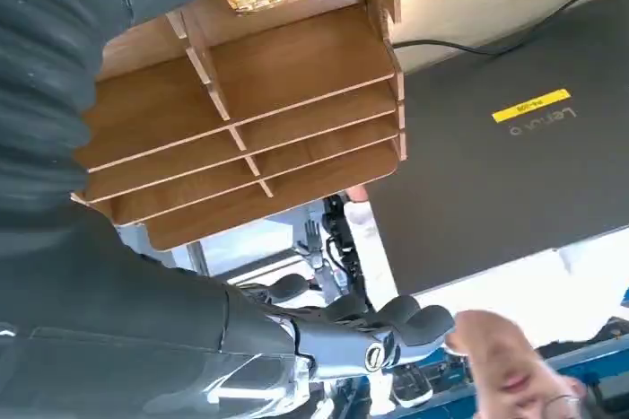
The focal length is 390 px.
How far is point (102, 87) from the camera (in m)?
0.24
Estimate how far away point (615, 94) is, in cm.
37.5
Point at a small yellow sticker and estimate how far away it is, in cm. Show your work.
Pixel: (561, 95)
Edge pixels: (493, 118), (567, 92)
Size in the image = √((567 − 493)² + (118 − 92)²) = 78 px
Real size ≈ 7.7 cm
Distance = focal length × real size / size in the image = 390 × 7.7 / 78 = 38.5 cm
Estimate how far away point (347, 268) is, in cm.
221.1
